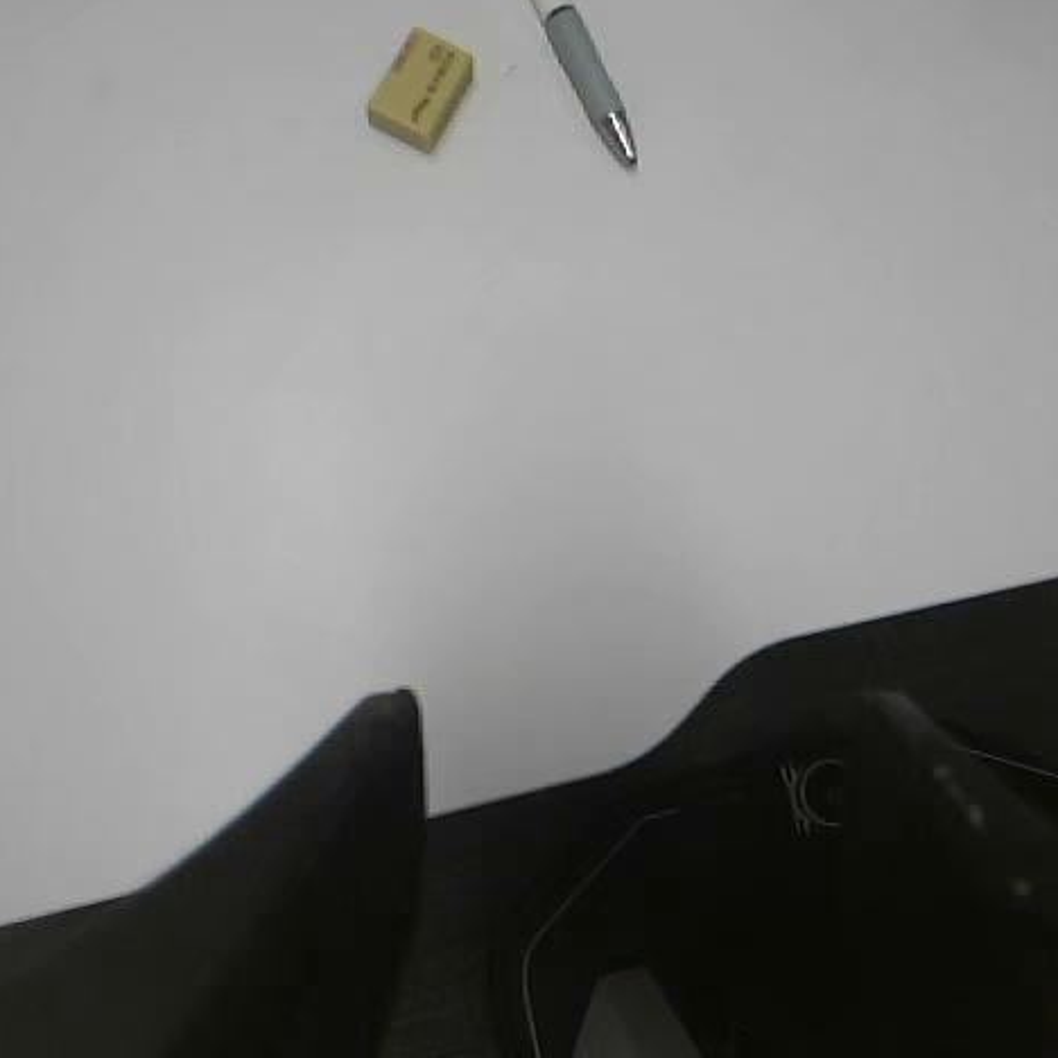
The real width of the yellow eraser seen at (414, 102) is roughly 0.9 in.
